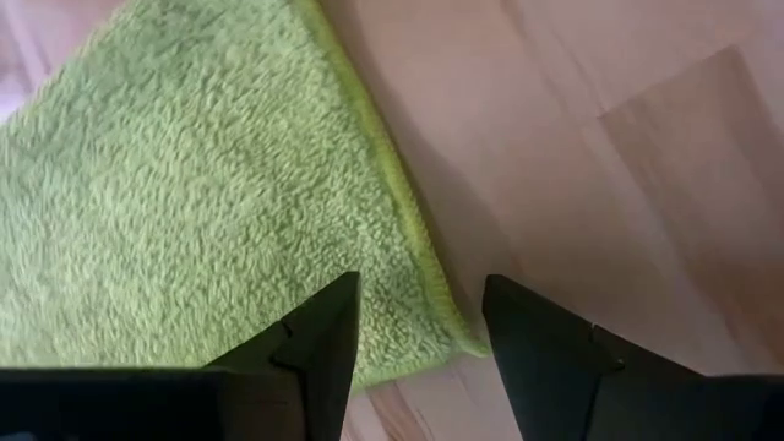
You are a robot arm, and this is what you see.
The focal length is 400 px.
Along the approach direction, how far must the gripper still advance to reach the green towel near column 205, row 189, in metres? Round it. Approx. 0.02 metres.
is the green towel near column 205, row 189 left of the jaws Yes.
